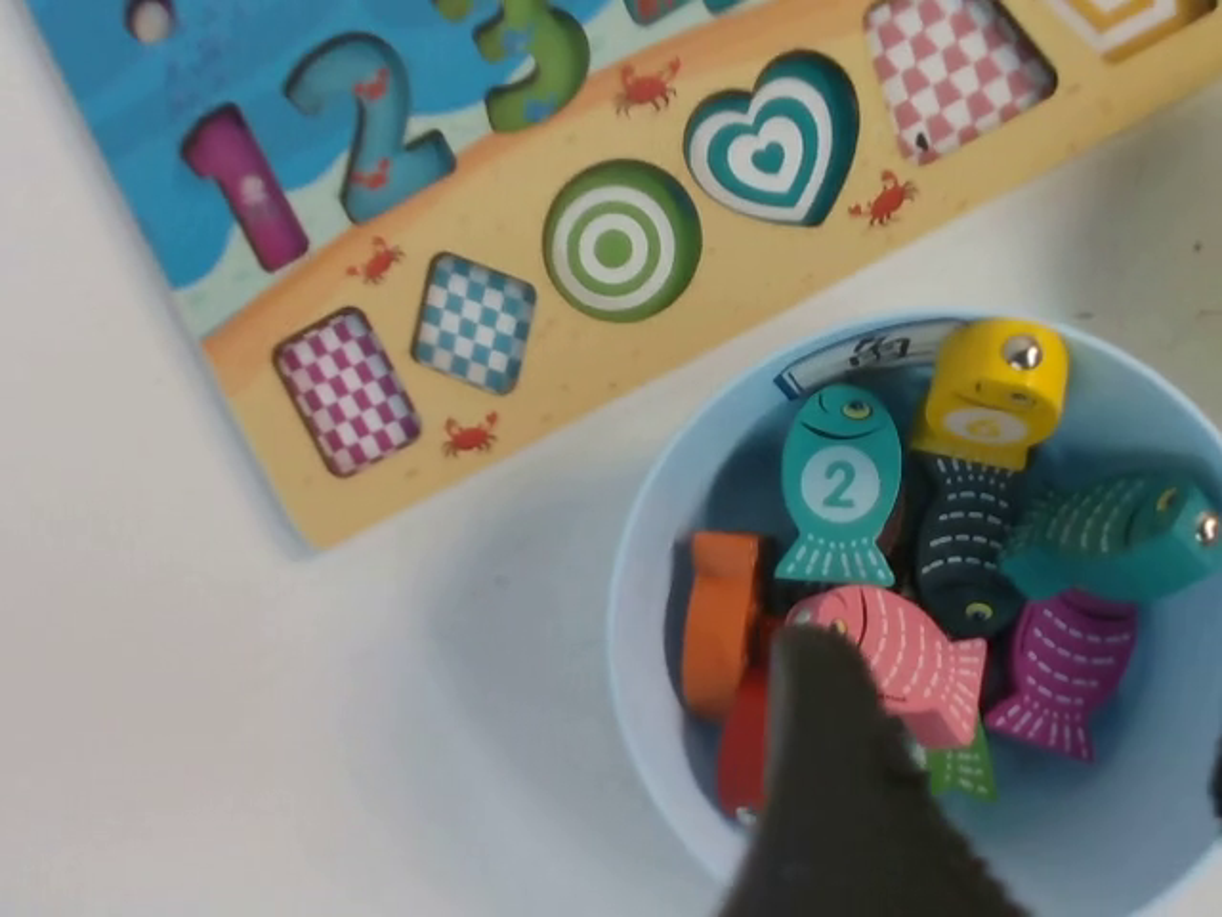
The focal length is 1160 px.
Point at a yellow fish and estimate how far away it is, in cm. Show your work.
Position in the image: (993, 383)
Opposite edges: (935, 375), (1062, 407)
Size in the image = √((1062 − 935)² + (407 − 375)²) = 131 px
Actual size ≈ 2.3 cm
Depth = focal length × actual size ÷ size in the image = 1160 × 2.3 ÷ 131 = 20.4 cm
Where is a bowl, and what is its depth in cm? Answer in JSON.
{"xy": [640, 574], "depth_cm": 22.5}
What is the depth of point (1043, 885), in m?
0.226
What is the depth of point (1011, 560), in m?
0.233
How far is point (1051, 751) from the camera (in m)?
0.244
